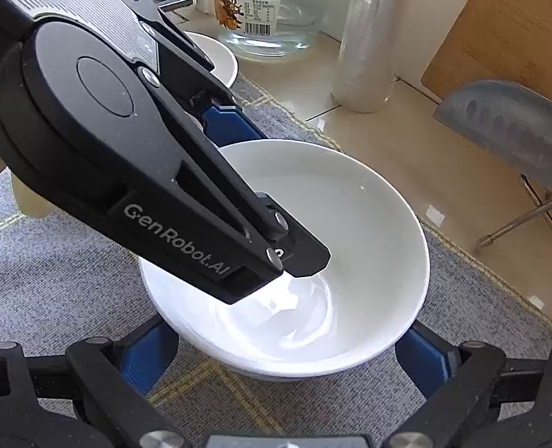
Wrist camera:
Between point (464, 410) and point (250, 77), the one that lies farther from the camera is point (250, 77).
Of point (130, 197) and point (439, 152), the more distant from the viewpoint is point (439, 152).
From the lens, point (373, 314) is about 6in away.
Comparing point (37, 109) with point (177, 414), the nearer to the camera is point (37, 109).
